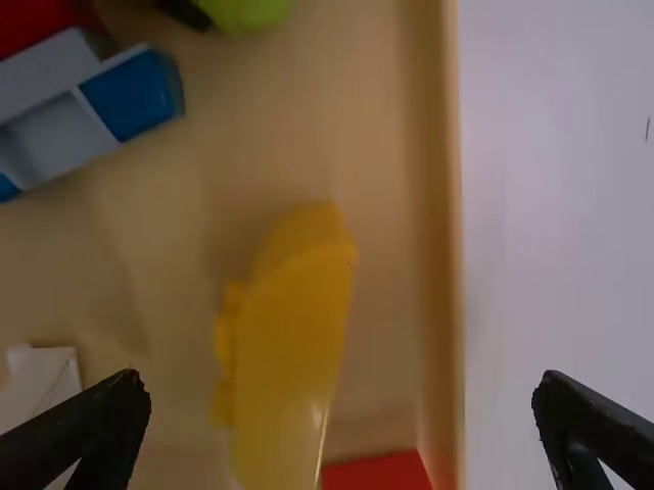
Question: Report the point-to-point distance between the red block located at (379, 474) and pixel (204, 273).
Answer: approximately 81 mm

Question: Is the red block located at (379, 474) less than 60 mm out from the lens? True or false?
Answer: false

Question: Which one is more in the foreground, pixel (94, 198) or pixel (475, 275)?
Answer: pixel (94, 198)

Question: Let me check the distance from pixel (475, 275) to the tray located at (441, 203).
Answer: approximately 25 mm

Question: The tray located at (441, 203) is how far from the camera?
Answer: approximately 100 mm

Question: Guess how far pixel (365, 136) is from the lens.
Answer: approximately 91 mm

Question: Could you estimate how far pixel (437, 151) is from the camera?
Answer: approximately 95 mm

